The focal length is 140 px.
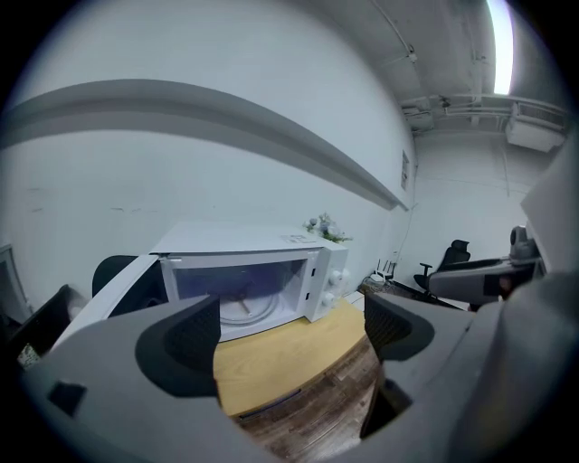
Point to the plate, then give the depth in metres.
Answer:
(245, 309), 0.336 metres

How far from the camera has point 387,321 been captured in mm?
71

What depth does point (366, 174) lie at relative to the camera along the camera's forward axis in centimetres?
103.7

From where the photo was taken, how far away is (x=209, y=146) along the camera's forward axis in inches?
19.57

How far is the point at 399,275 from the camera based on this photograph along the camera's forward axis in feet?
7.103

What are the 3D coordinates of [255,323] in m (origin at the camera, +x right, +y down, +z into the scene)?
(-0.094, 0.234, 0.298)

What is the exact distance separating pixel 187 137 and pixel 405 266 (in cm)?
325.3

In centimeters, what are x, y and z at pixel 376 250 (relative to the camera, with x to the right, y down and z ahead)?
(117.1, 27.4, 171.8)

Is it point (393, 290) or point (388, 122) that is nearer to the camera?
point (388, 122)

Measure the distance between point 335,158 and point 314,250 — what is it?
805 millimetres

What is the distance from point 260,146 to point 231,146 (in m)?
0.147

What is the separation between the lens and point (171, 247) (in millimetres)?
175

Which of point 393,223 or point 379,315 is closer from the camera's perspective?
point 379,315

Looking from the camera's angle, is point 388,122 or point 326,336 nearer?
point 326,336

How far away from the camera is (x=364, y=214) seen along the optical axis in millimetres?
1311

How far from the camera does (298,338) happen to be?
315mm

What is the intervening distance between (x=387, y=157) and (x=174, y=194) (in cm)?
176.4

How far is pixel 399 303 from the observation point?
0.075 m
